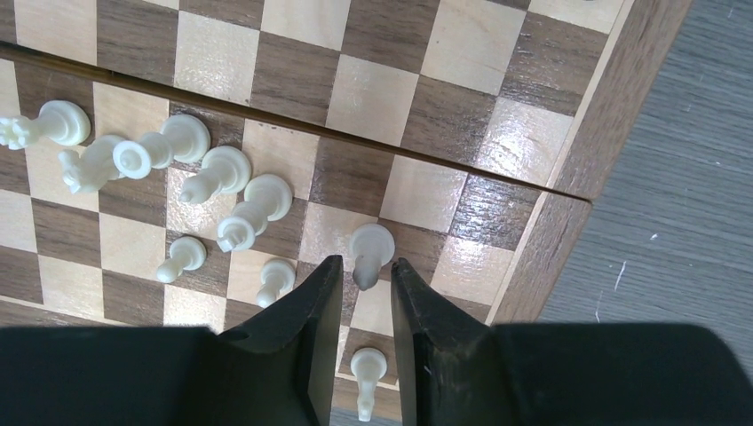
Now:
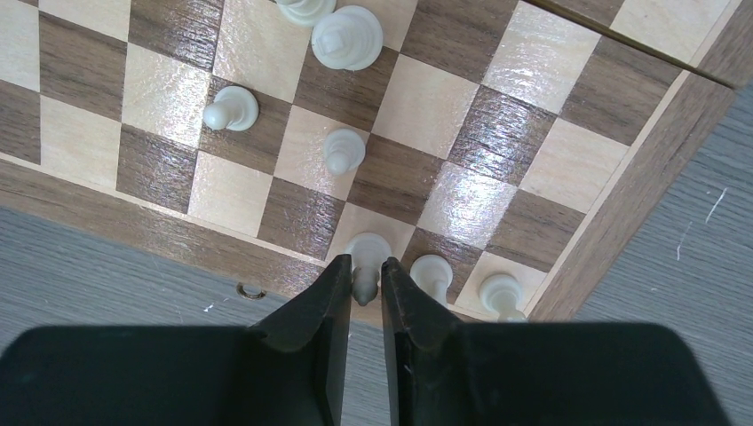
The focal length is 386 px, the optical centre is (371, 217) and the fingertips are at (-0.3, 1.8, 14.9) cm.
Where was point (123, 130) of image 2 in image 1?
[104, 274]
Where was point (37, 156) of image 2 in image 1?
[40, 298]
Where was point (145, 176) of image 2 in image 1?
[126, 306]
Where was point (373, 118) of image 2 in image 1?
[297, 249]
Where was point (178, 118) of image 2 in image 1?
[146, 262]
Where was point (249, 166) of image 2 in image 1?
[206, 292]
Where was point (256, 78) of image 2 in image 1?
[200, 228]
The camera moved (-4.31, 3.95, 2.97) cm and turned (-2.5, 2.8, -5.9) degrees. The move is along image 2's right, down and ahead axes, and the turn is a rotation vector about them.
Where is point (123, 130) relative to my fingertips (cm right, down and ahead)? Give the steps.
In image 1: (104, 274)
Lens distortion: small
With the camera's turn undone = (104, 274) rotated by (2.5, -2.8, 5.9) degrees = (73, 229)
Shift in y = 229 - 130 = 99 px
Pixels from centre = 229 - 217 = 12 px
Depth = (focal length · move down - pixels from centre · move ahead) / shift = (386 · 3.95 - 12 · 2.97) / 99 = (1524.7 - 35.64) / 99 = 1489.06 / 99 = 15.0 cm
Right of the camera = (x - centre x) · depth / focal length = (123 - 371) · 15.0 / 386 = -9.6 cm
Down from the camera = (y - centre y) · depth / focal length = (130 - 217) · 15.0 / 386 = -3.4 cm
Offset = (right, down, depth) - fingertips = (-9.6, -3.4, 15.0) - (-0.3, 1.8, 14.9) = (-9.3, -5.2, 0.1) cm
Between the fingers? no
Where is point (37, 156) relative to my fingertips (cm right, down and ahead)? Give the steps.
In image 1: (40, 298)
Lens distortion: small
With the camera's turn undone = (40, 298) rotated by (2.5, -2.8, 5.9) degrees = (2, 247)
Shift in y = 247 - 156 = 91 px
Pixels from centre = 247 - 217 = 30 px
Depth = (focal length · move down - pixels from centre · move ahead) / shift = (386 · 3.95 - 30 · 2.97) / 91 = (1524.7 - 89.1) / 91 = 1435.6 / 91 = 15.8 cm
Right of the camera ≈ -13.9 cm
Down from the camera ≈ -2.5 cm
Offset = (right, down, depth) - fingertips = (-13.9, -2.5, 15.8) - (-0.3, 1.8, 14.9) = (-13.6, -4.3, 0.9) cm
Between the fingers? no
